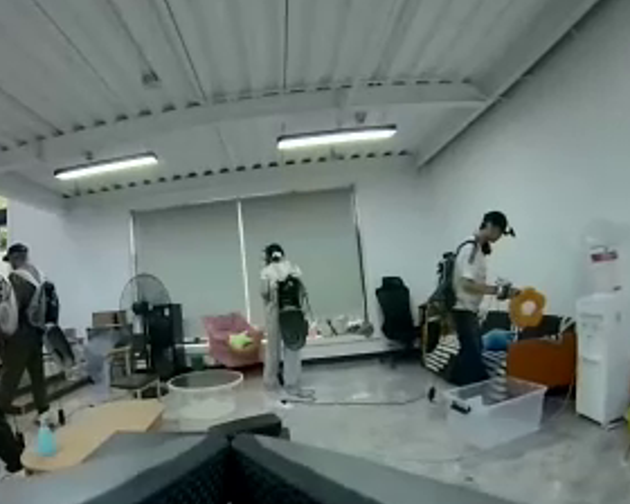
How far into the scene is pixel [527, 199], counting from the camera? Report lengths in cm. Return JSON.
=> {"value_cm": 301.5}
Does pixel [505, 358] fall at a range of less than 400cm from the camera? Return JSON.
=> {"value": true}
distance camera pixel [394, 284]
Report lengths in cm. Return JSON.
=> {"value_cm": 449.1}
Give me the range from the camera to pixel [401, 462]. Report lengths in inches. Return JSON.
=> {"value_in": 72.8}
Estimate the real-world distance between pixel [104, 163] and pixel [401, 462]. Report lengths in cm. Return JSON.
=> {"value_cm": 354.9}
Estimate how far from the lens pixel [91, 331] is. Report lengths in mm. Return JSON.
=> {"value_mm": 3775}
